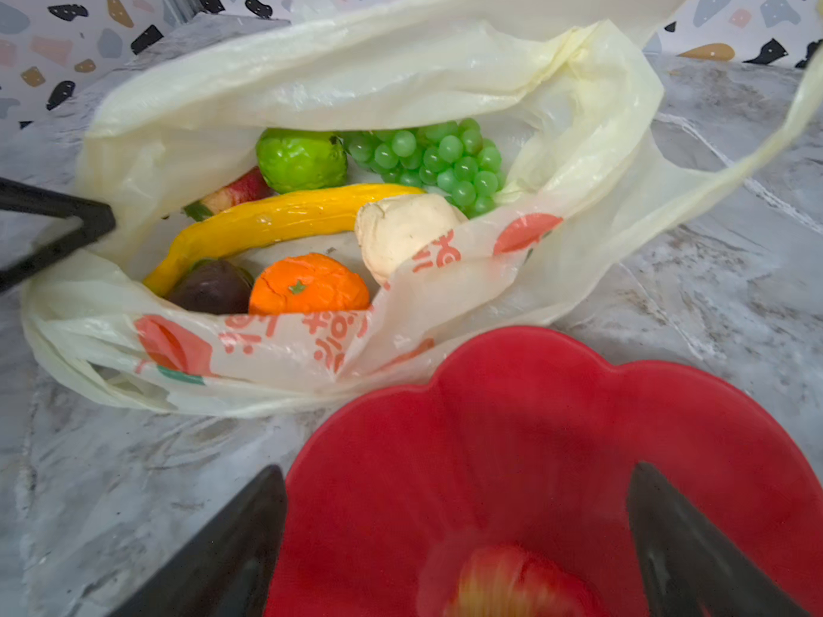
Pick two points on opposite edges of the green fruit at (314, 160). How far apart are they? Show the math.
Physical span ~ 6.6 cm
Opposite edges: (257, 160), (346, 160)
Span in pixels = 346 - 257 = 89 px
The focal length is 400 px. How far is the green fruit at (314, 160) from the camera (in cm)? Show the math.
Distance = focal length * physical span / span in pixels = 400 * 6.6 / 89 = 29.7 cm
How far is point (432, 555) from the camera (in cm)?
19.1
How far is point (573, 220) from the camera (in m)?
0.229
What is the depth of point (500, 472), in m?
0.201
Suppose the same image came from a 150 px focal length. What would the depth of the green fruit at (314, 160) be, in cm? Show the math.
Distance = focal length * physical span / span in pixels = 150 * 6.6 / 89 = 11.1 cm
